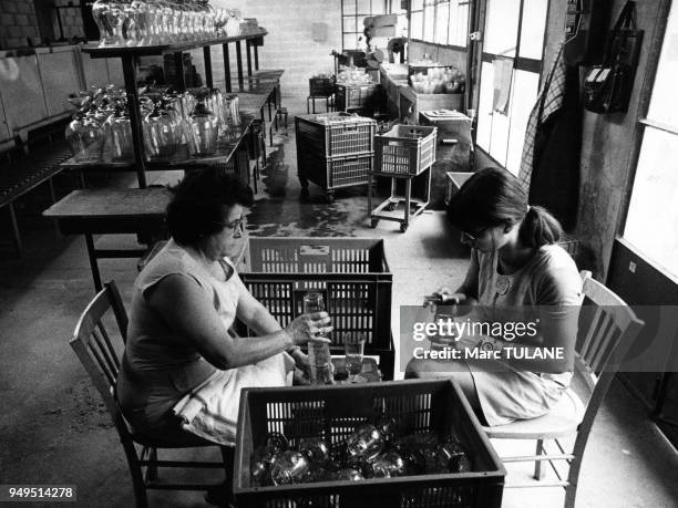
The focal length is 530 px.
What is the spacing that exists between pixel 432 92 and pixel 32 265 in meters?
4.82

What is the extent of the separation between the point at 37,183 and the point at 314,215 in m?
2.70

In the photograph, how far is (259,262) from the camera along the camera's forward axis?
8.42 ft

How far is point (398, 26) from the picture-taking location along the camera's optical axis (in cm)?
1277

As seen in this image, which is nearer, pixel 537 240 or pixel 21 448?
pixel 537 240

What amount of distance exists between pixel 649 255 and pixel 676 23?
3.96ft

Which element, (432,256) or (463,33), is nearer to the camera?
(432,256)

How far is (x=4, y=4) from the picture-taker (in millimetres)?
7902

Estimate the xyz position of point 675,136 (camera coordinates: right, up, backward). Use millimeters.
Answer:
(1720, 601, -2721)

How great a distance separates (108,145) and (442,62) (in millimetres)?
6512

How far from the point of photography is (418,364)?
2068 mm

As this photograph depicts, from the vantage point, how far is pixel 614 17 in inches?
127

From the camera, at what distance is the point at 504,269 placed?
6.56ft

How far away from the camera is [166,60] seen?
9469 millimetres

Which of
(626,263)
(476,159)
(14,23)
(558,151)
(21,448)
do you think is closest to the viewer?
(21,448)

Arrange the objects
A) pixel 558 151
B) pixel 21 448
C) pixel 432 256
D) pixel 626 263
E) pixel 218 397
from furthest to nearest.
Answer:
pixel 432 256
pixel 558 151
pixel 626 263
pixel 21 448
pixel 218 397

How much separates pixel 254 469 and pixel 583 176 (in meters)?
3.26

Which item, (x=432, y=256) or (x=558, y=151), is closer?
(x=558, y=151)

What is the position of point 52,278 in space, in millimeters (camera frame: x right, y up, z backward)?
(-2375, -202, -4410)

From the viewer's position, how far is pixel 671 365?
255 cm

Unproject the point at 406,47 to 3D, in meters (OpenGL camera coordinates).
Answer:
(1.53, 4.71, -12.10)

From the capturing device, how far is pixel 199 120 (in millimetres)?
4047

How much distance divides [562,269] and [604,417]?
1.33m
